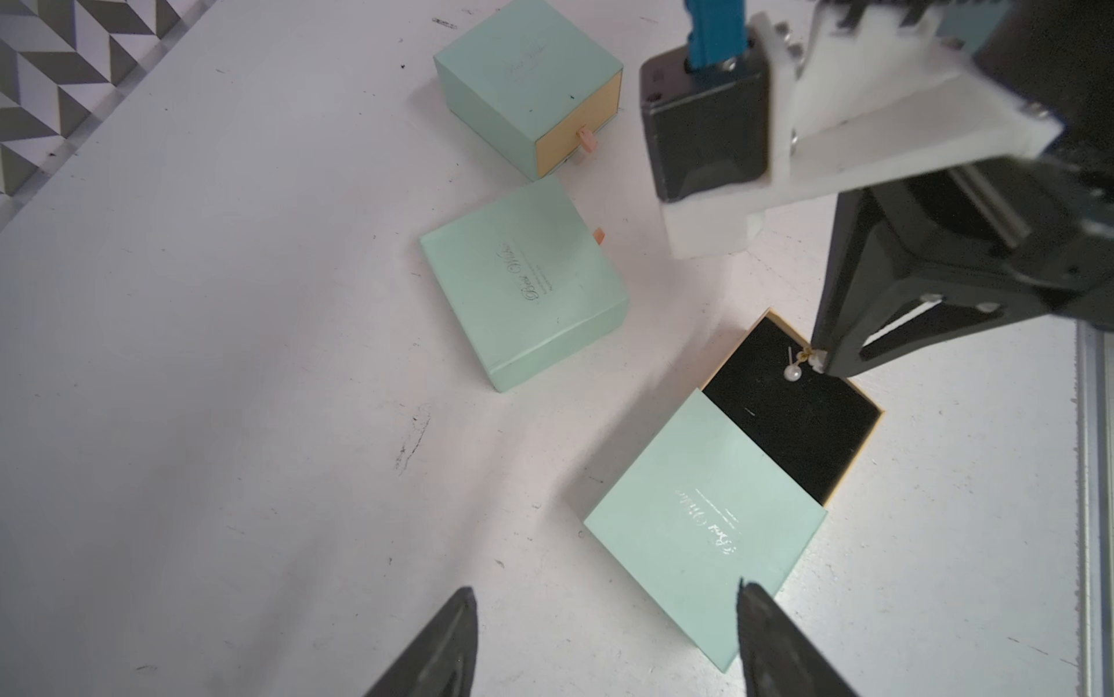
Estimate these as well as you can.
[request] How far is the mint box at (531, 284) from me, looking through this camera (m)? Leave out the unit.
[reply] 0.216
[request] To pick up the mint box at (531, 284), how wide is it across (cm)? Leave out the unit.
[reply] 8.8
